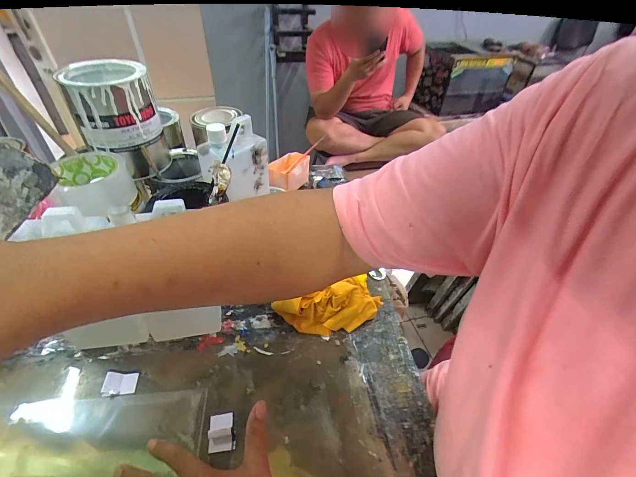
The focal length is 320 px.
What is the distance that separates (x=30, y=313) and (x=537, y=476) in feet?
1.030

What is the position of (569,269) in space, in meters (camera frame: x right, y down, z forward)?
(0.159, 0.020, 0.202)

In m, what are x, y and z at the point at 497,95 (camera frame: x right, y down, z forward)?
(1.199, -0.954, 2.131)

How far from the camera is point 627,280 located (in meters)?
0.181

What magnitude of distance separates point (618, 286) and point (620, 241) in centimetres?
2.6

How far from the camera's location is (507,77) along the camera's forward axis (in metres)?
2.042

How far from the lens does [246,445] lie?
0.348m

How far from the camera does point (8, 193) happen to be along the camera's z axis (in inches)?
7.62

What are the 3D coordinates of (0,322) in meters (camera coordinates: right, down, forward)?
(-0.120, 0.032, 0.121)

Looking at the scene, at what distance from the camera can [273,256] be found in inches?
8.89

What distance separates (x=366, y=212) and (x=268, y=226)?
0.086 m

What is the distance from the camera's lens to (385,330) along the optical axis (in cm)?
49.8

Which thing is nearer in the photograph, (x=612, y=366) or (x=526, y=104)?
(x=612, y=366)

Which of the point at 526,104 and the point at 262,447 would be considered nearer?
the point at 526,104

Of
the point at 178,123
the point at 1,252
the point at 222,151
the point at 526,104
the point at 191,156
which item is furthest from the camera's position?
the point at 178,123

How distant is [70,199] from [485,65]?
7.186ft

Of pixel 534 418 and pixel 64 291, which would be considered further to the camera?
pixel 534 418

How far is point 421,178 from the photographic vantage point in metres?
0.252

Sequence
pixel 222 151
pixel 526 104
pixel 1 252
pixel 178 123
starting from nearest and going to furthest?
pixel 1 252 < pixel 526 104 < pixel 222 151 < pixel 178 123

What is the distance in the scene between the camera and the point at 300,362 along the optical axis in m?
0.452

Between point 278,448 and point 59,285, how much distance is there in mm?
456

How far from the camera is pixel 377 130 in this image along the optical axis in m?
1.704

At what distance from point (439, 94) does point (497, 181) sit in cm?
231.4
